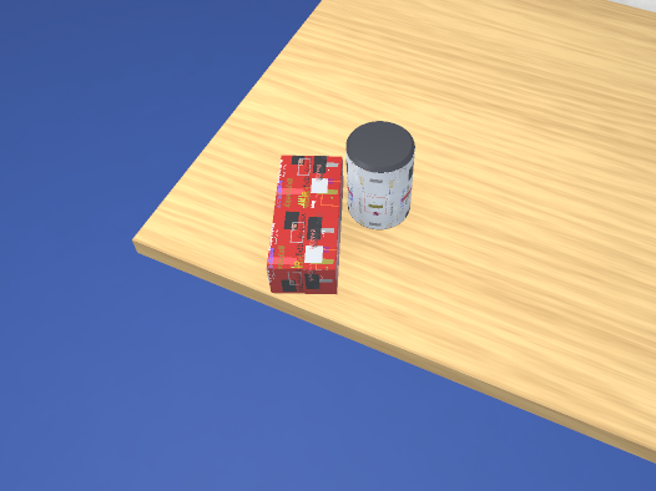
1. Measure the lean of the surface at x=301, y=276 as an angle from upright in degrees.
0
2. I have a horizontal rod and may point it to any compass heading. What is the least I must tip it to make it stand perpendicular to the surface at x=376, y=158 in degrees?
90
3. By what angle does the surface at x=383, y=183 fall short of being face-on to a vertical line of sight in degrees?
90
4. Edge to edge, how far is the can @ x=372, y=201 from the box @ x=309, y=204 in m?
0.006
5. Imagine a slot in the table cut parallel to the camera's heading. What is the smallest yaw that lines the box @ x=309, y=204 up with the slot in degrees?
7
